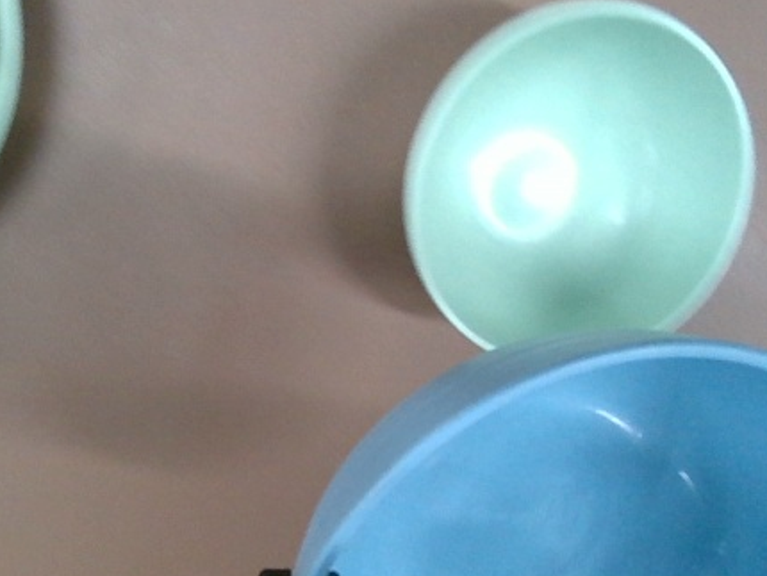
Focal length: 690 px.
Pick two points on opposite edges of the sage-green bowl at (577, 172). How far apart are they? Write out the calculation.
True size ≈ 13.6 cm
Edges: (404, 187), (753, 151)
Size in pixels = √((753 − 404)² + (187 − 151)²) = 351 px
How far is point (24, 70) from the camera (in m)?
0.27
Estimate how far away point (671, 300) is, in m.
0.29
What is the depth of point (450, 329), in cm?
33.2
